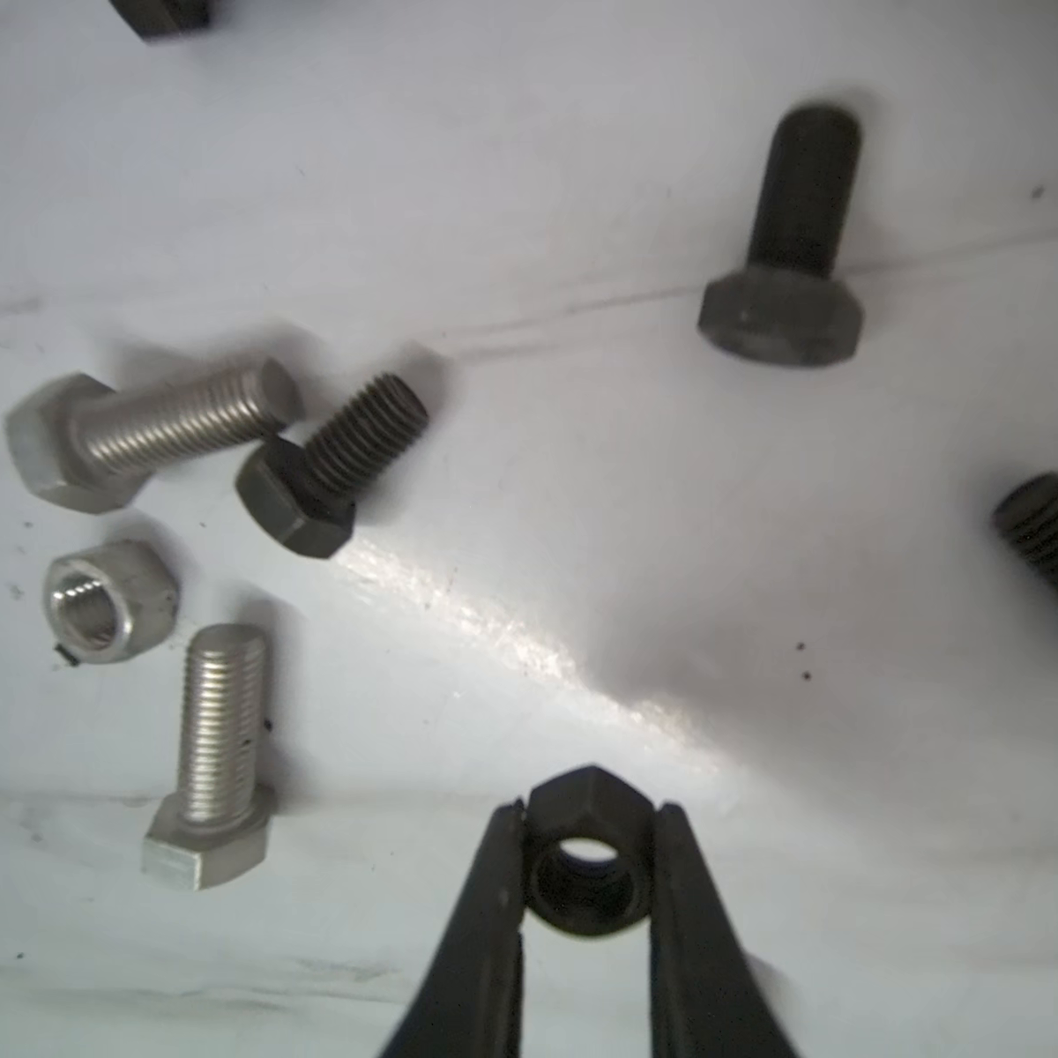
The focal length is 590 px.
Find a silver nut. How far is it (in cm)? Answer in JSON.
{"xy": [111, 589], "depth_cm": 12.9}
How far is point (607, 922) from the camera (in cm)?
8.7
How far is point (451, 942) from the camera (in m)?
0.066
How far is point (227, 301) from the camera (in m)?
0.123
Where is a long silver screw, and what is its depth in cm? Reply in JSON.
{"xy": [205, 843], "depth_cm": 12.6}
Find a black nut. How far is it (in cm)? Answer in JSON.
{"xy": [587, 897], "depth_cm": 8.9}
